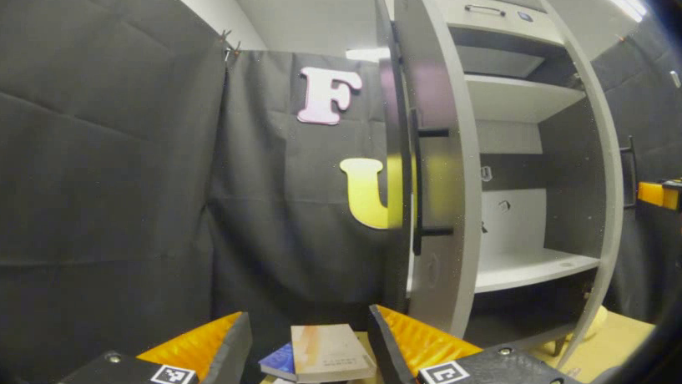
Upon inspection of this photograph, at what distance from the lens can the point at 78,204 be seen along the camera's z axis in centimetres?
39.0

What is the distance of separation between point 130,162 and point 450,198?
760mm

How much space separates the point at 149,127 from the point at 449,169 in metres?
0.805

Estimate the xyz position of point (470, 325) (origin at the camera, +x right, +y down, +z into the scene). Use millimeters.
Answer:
(371, 414, 589)

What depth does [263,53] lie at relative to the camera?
1105 millimetres

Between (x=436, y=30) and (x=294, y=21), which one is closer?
(x=436, y=30)

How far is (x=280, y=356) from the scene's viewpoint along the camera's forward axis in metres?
0.563

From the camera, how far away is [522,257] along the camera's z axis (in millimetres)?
677

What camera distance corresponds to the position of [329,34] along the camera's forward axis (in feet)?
8.100

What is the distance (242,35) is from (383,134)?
1.878m

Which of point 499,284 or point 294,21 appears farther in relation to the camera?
point 294,21

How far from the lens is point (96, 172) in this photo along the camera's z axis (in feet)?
1.469

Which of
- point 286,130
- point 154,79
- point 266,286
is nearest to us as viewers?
point 154,79

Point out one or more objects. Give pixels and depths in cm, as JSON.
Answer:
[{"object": "cabinet", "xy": [510, 149], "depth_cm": 69.9}]

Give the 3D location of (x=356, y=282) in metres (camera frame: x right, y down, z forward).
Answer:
(0.063, 0.375, 0.926)

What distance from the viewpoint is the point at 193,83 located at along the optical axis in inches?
32.59

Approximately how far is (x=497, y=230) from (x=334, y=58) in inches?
44.60

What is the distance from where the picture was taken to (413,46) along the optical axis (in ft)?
1.085
